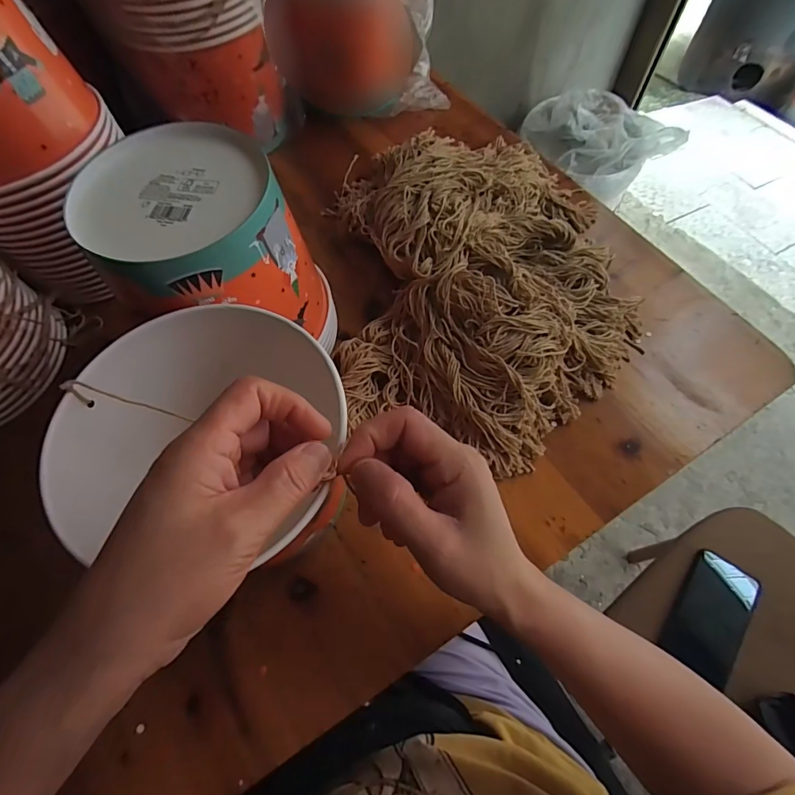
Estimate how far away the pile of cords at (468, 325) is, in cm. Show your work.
Endpoints: (499, 136), (499, 479)
Actual span ≈ 32.3 cm
Span in the image = 479 - 136 = 343 px
Focal length ≈ 430 px
Depth = focal length · actual span / span in the image = 430 · 32.3 / 343 = 40.5 cm
